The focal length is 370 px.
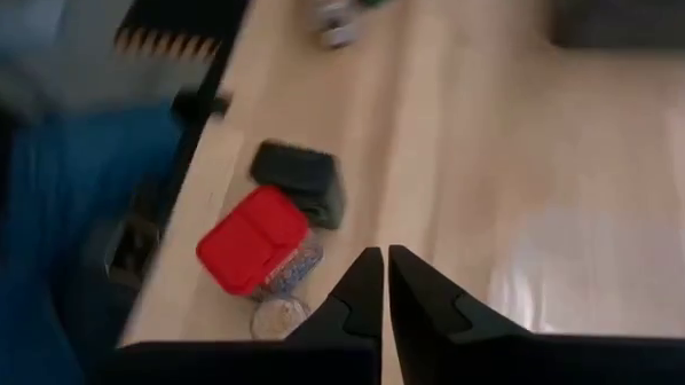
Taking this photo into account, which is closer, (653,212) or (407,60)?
(653,212)

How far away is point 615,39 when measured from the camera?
322 millimetres

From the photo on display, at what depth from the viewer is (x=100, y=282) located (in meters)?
0.273

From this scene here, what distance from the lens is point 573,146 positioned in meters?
0.323

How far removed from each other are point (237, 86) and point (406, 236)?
0.226 metres

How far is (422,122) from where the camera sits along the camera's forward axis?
345 mm

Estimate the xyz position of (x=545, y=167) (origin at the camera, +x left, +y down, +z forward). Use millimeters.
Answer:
(-174, -21, 318)

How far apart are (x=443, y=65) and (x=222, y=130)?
0.738ft

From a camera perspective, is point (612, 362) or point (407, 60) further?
point (407, 60)

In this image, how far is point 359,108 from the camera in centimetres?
35.8

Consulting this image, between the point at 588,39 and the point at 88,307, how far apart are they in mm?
497

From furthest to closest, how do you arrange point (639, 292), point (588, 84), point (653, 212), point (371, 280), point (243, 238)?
point (588, 84), point (653, 212), point (639, 292), point (243, 238), point (371, 280)

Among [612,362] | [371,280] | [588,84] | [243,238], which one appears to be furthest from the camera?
[588,84]

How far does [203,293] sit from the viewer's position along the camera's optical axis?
304 millimetres

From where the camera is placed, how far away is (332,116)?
0.357m

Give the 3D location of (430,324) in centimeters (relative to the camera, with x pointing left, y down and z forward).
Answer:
(-1.5, 2.3, 6.5)

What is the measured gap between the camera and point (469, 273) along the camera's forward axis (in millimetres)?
291

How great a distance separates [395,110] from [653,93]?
9.19 inches

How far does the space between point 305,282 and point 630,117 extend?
0.320 metres

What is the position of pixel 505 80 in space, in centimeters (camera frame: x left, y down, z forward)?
(-15.6, -10.6, 35.4)

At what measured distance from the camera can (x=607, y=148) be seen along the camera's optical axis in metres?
0.319

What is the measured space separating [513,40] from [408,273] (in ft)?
1.200

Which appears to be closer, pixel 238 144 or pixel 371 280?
pixel 371 280
